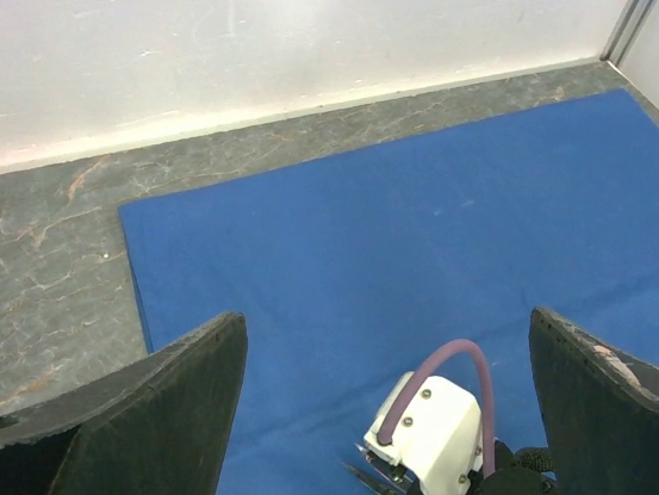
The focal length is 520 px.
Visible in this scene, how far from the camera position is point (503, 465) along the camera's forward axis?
11.93 inches

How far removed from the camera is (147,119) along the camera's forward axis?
0.667 m

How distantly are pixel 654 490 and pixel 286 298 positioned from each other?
469 mm

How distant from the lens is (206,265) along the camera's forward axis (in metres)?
0.554

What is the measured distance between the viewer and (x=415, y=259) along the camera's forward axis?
0.563m

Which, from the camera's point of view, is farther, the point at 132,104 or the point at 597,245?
the point at 132,104

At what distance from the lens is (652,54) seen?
77.2 cm

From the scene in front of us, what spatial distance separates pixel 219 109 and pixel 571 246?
47.1 centimetres

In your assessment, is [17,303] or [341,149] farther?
[341,149]

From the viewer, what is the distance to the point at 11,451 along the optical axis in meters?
0.061

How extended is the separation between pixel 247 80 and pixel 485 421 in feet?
1.705

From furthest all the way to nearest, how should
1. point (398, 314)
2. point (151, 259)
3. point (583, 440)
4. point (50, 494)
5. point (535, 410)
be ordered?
point (151, 259), point (398, 314), point (535, 410), point (583, 440), point (50, 494)

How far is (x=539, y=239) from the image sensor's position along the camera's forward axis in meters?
0.582

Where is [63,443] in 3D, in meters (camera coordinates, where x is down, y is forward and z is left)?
(0.025, 0.070, 0.034)

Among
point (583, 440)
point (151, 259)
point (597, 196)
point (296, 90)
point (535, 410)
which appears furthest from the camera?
point (296, 90)

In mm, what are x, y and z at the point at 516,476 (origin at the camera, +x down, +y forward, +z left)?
(101, 215, -82)

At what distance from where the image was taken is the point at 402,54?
2.333 ft

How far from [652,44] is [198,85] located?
69.5cm

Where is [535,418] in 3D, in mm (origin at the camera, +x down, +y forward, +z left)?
(160, 458, -193)

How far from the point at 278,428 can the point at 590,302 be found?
1.152 feet

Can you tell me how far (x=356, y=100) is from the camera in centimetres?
72.5

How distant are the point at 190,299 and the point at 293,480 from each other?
203 millimetres

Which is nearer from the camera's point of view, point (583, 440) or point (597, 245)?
point (583, 440)
